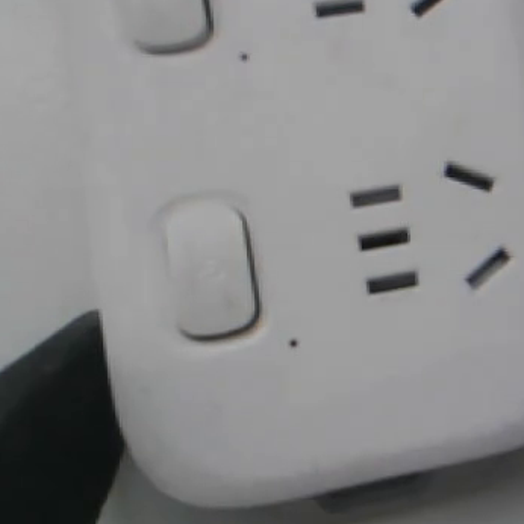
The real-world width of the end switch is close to 0.4 inches.
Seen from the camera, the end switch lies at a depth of 4.0 inches.
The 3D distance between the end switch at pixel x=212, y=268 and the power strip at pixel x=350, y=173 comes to 0.9 inches.
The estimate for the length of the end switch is 0.8 inches.
